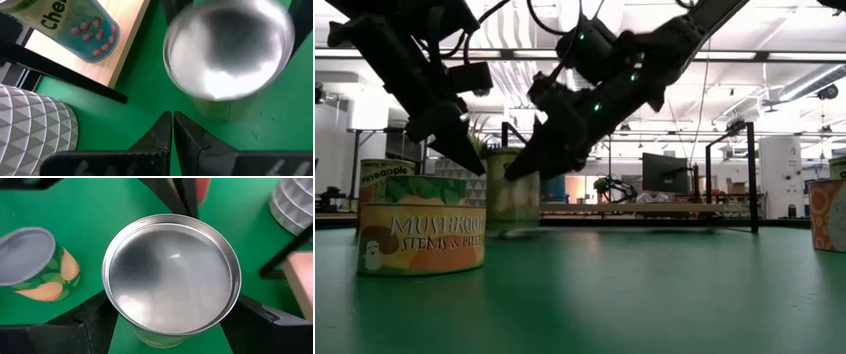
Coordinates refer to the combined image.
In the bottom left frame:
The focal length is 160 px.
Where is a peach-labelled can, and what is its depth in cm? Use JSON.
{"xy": [37, 266], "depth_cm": 15.1}
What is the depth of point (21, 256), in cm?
15.6
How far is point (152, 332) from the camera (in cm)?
6.8
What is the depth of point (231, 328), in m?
0.084
